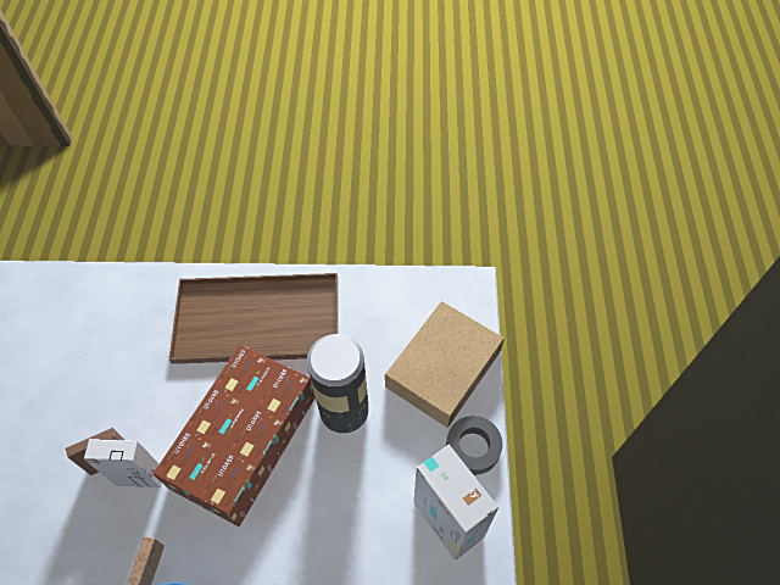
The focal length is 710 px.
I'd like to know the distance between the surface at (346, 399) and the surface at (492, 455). 6.6 inches.
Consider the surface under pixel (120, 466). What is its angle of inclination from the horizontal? 89°.
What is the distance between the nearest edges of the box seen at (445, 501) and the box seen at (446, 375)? 2.3 inches.
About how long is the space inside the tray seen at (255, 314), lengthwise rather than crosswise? 7.2 inches.
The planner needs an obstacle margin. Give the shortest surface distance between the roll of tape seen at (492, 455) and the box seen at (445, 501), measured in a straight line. 0.8 inches.
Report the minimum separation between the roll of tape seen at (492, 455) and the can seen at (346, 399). 3.4 inches.
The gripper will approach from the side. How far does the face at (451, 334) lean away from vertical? 90°.
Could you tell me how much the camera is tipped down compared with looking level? 59°.
